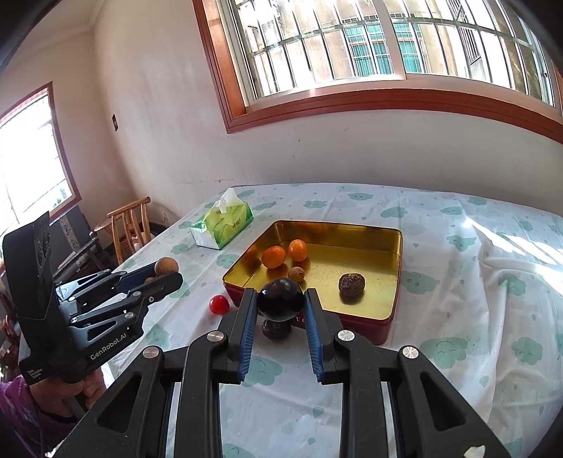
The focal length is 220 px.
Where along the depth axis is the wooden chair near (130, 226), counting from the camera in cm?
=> 117.4
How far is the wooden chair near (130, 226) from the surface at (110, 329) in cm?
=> 139.2
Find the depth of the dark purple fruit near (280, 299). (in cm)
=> 11.0
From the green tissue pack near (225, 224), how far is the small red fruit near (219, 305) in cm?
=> 21.8
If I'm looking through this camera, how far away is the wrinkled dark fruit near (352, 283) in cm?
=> 28.0
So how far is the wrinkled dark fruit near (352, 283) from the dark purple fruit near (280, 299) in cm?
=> 19.8
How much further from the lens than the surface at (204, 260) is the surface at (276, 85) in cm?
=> 42.0
